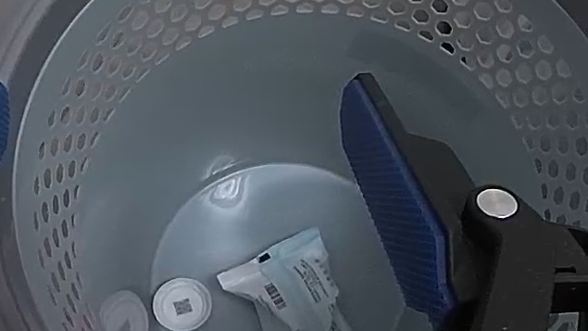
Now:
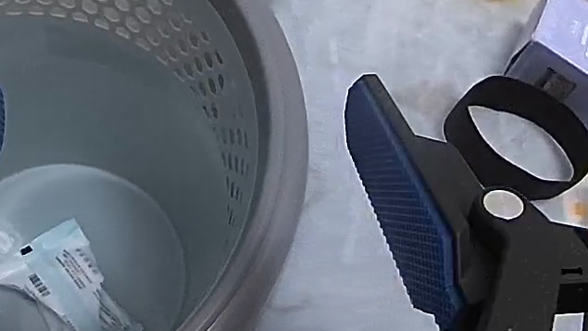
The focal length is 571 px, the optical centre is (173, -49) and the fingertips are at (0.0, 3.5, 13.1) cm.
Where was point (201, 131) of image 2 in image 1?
[512, 159]
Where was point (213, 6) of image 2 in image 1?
out of view
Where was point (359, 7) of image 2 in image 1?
out of view
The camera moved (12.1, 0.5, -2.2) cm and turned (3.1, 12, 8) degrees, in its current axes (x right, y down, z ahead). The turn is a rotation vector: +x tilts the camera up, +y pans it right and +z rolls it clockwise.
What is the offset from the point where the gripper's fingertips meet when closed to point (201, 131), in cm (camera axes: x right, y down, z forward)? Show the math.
Match in image 1: (512, 159)
Lens distortion: too large to triangulate
Depth ≈ 30.2 cm
Right of the camera ≈ 1.5 cm
Down from the camera ≈ 9.8 cm
Offset = (right, down, depth) - fingertips = (1.5, 9.8, 30.2) - (0.0, 3.5, 13.1) = (1.5, 6.3, 17.1) cm
Between the fingers? no
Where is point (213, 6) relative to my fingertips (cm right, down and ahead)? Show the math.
Match in image 1: out of view, so can't triangulate
Depth ≈ 24.4 cm
Right of the camera = (x - centre x) · depth / focal length = (213 - 173) · 24.4 / 571 = 1.7 cm
Down from the camera = (y - centre y) · depth / focal length = (6 - (-49)) · 24.4 / 571 = 2.4 cm
Offset = (right, down, depth) - fingertips = (1.7, 2.4, 24.4) - (0.0, 3.5, 13.1) = (1.7, -1.1, 11.3) cm
Between the fingers? no
